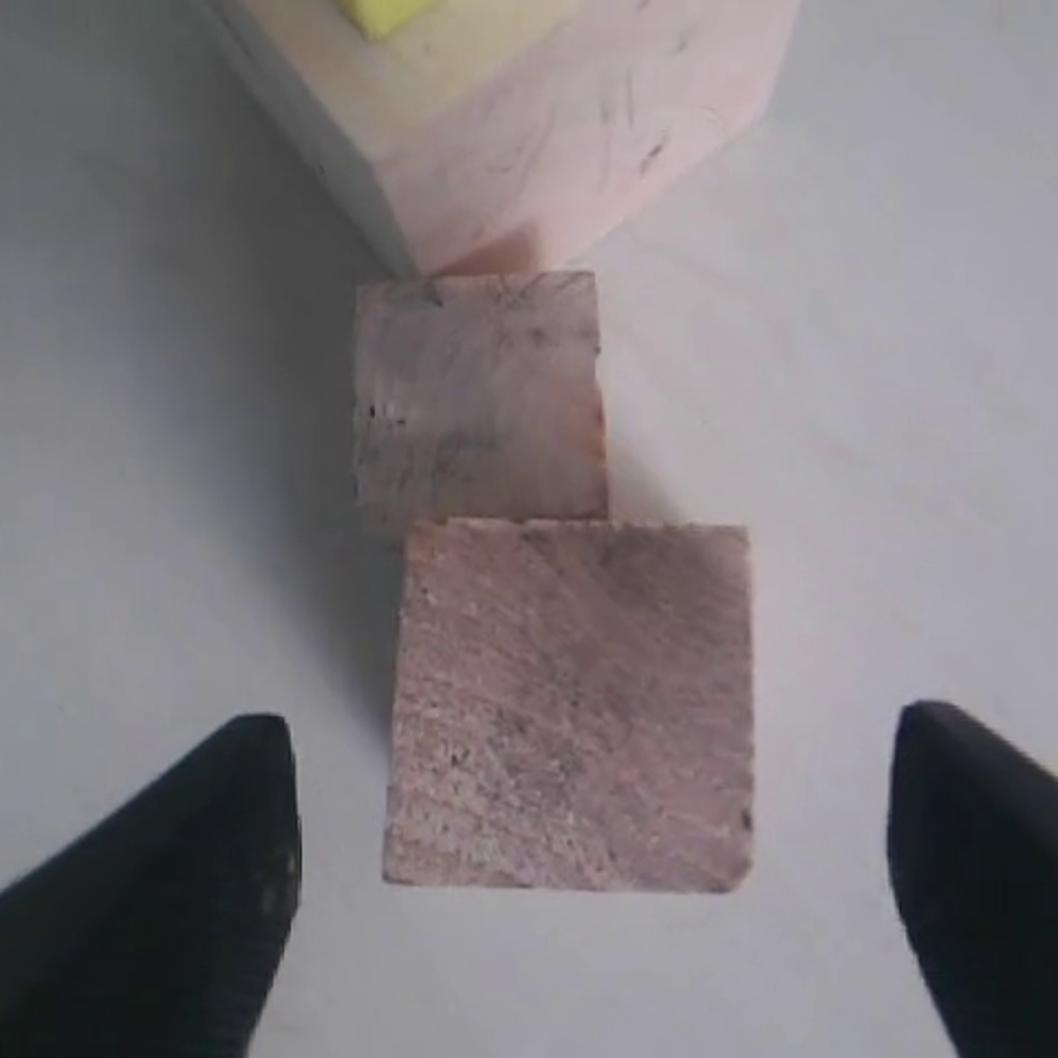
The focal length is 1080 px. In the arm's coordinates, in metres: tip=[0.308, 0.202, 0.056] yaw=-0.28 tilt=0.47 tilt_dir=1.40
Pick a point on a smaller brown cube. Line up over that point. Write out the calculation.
Smaller brown cube: at (479, 397)
Going straight down, the gripper lands at: (598, 762)
Gap right in the image ~ -0.020 m
Gap up in the image ~ 0.051 m
Image right, in the arm's axes = (cos(yaw), sin(yaw)) = (cos(-0.28), sin(-0.28)) = (0.961, -0.276)
Image up, in the arm's axes = (-sin(yaw), cos(yaw)) = (0.276, 0.961)
Move = gap right * image right + gap up * image up = -0.020 * (0.961, -0.276) + 0.051 * (0.276, 0.961) = (-0.005, 0.055) m
New position = tip + move = (0.308, 0.202) + (-0.005, 0.055) = (0.303, 0.257) m
Length of the move = sqrt((-0.005)**2 + 0.055**2) = 0.055 m
Already lined up (within 0.02 m)? 0.055 >= 0.02, so no
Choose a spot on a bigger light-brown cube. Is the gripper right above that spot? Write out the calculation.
Bigger light-brown cube: at (574, 706)
Going straight down, the gripper lands at: (598, 762)
Gap right in the image ~ -0.004 m
Gap up in the image ~ 0.006 m
Image right, in the arm's axes = (cos(yaw), sin(yaw)) = (cos(-0.28), sin(-0.28)) = (0.961, -0.276)
Image up, in the arm's axes = (-sin(yaw), cos(yaw)) = (0.276, 0.961)
Move = gap right * image right + gap up * image up = -0.004 * (0.961, -0.276) + 0.006 * (0.276, 0.961) = (-0.002, 0.007) m
New position = tip + move = (0.308, 0.202) + (-0.002, 0.007) = (0.306, 0.209) m
Length of the move = sqrt((-0.002)**2 + 0.007**2) = 0.007 m
Lined up (within 0.02 m)? 0.007 < 0.02, so yes
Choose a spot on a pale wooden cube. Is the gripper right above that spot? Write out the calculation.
Pale wooden cube: at (565, 113)
Going straight down, the gripper lands at: (598, 762)
Gap right in the image ~ -0.007 m
Gap up in the image ~ 0.090 m
Image right, in the arm's axes = (cos(yaw), sin(yaw)) = (cos(-0.28), sin(-0.28)) = (0.961, -0.276)
Image up, in the arm's axes = (-sin(yaw), cos(yaw)) = (0.276, 0.961)
Move = gap right * image right + gap up * image up = -0.007 * (0.961, -0.276) + 0.090 * (0.276, 0.961) = (0.018, 0.088) m
New position = tip + move = (0.308, 0.202) + (0.018, 0.088) = (0.326, 0.290) m
Length of the move = sqrt(0.018**2 + 0.088**2) = 0.090 m
Lined up (within 0.02 m)? 0.090 >= 0.02, so no
